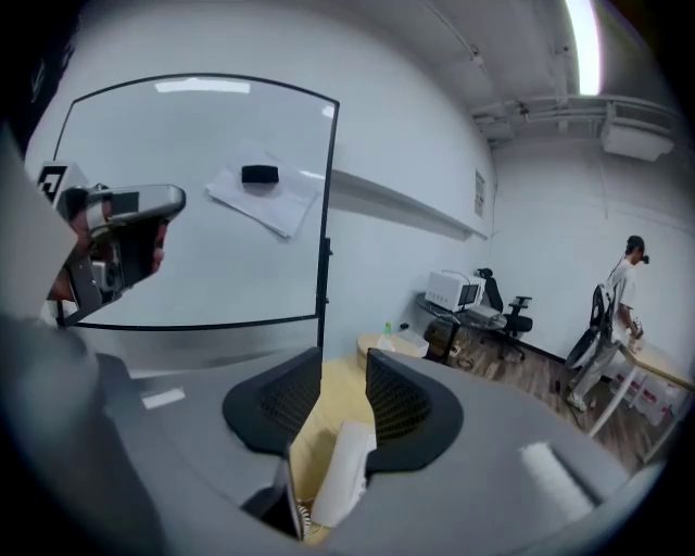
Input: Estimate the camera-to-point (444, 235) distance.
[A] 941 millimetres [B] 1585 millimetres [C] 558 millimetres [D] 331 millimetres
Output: B
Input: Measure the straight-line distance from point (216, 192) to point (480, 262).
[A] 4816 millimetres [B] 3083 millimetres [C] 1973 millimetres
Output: B
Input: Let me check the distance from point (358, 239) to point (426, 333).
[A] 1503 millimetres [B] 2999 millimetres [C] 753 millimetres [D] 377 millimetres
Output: A
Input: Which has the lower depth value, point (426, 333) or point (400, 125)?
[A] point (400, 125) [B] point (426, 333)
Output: A
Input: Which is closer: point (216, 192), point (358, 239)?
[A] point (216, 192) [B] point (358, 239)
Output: A
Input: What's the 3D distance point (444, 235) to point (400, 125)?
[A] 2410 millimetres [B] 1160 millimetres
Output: B
